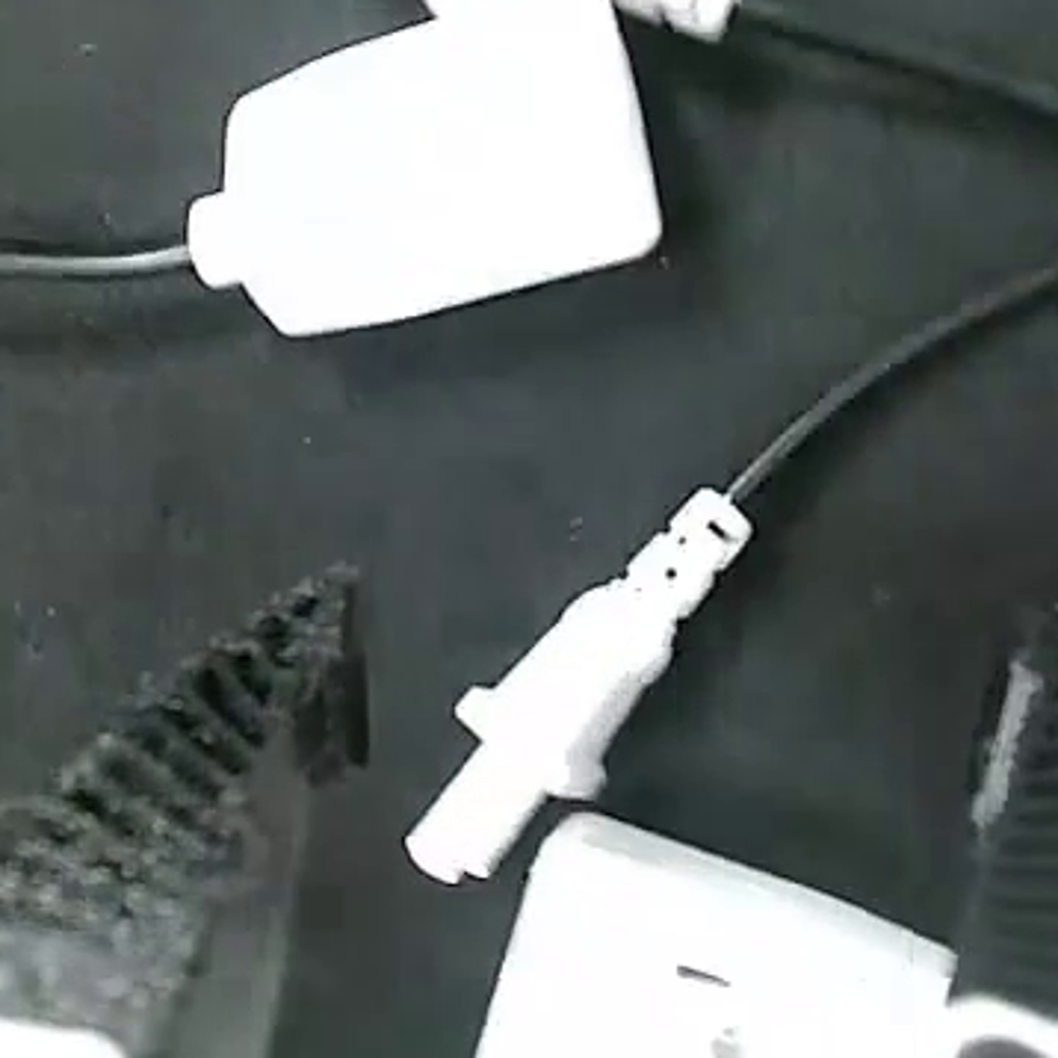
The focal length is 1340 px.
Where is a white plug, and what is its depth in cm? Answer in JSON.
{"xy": [542, 725], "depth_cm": 14.8}
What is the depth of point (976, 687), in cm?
15.3
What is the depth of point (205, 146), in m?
0.185
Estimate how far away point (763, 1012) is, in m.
0.138
